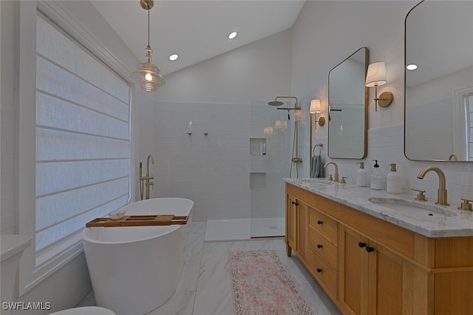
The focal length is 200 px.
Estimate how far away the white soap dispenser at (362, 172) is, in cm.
188.7
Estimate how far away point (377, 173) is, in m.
1.691
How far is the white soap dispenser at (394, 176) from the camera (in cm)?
152.6
